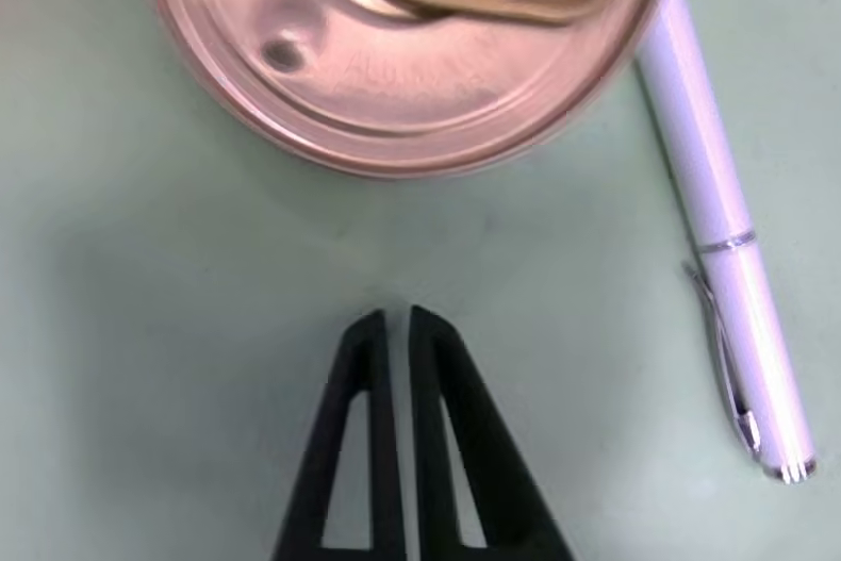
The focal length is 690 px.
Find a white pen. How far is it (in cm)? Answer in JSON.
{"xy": [751, 361], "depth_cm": 12.8}
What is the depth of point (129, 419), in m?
0.131
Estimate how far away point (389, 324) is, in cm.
12.9
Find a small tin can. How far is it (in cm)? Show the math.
Location: (396, 87)
Opposite edges: (197, 76), (611, 76)
Apparent size = 611 - 197 = 414 px
Actual size: about 5.3 cm
Distance from the camera = focal length * actual size / apparent size = 690 * 5.3 / 414 = 8.8 cm
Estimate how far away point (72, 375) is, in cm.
12.8
